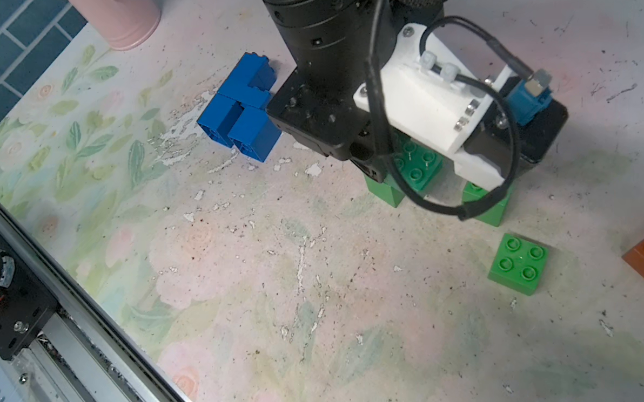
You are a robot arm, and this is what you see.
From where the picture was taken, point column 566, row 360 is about 24.4 cm away.
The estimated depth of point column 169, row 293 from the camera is 35.9 cm.
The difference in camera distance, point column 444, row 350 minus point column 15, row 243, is -17.1 cm.
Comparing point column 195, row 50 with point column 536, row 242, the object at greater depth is point column 195, row 50.
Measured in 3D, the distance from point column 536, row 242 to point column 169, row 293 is 33.2 cm.
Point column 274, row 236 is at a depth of 35.0 cm.
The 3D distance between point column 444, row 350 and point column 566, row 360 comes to 8.0 cm.
